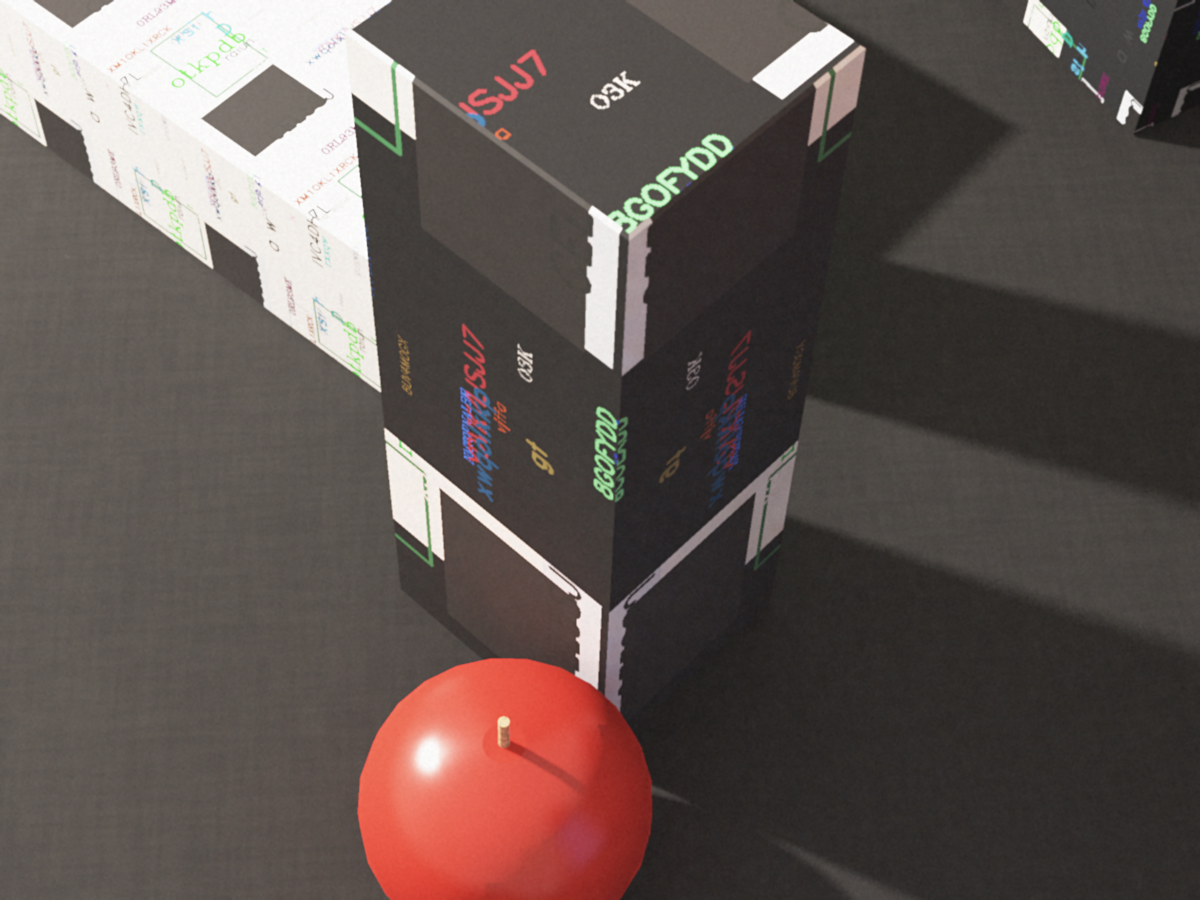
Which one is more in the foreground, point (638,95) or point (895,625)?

Point (638,95)

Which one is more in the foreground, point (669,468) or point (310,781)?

Point (669,468)

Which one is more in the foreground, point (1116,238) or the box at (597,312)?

The box at (597,312)

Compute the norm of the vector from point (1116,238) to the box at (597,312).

11.5 in

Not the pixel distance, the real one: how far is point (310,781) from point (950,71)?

12.1 in

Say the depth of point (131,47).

23.8 in

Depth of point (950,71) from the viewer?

27.1 in

